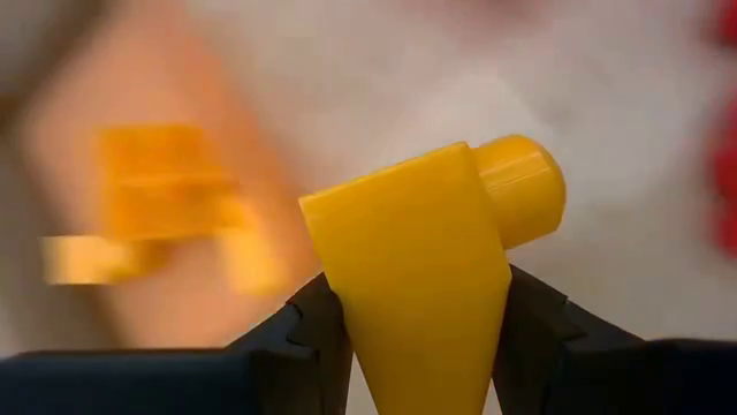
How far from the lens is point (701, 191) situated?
0.166 metres

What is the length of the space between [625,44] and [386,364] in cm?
18.4

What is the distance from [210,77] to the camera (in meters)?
0.237

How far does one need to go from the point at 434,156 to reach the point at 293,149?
160 millimetres

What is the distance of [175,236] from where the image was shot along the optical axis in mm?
203

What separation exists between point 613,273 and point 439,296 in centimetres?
14.1

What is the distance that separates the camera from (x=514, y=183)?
0.081 m

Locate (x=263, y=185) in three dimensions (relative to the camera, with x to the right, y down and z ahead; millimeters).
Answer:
(-58, -14, 200)

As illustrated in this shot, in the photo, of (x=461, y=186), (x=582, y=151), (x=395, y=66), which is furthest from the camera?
(x=395, y=66)

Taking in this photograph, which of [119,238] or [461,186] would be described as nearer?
[461,186]

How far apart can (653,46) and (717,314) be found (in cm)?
12.5

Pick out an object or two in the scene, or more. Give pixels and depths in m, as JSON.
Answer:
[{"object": "yellow brick", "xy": [432, 247], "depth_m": 0.078}]

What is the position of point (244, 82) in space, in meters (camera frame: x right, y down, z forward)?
(-0.079, -0.080, 0.230)

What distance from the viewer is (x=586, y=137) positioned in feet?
0.585

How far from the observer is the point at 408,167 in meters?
0.076

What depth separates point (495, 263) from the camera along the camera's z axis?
0.079 metres

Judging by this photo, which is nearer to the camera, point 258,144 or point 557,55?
point 557,55

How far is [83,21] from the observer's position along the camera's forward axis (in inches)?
9.92
